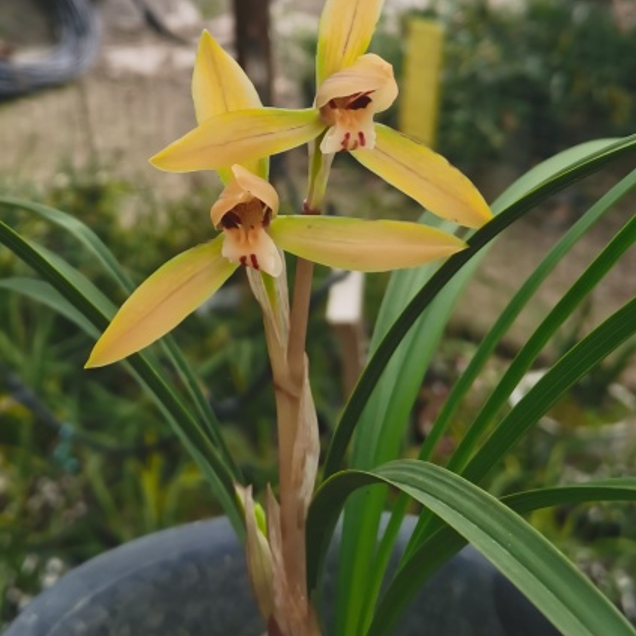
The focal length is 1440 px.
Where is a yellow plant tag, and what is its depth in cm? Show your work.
Position in the image: (423, 80)
Edges: (418, 142), (426, 17)
Apparent size = √((426 − 418)² + (142 − 17)²) = 125 px
Physical size ≈ 14.7 cm
Depth = focal length × physical size / apparent size = 1440 × 14.7 / 125 = 169.3 cm
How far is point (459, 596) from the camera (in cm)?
94.7
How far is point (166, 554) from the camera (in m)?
0.964
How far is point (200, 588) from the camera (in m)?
0.963
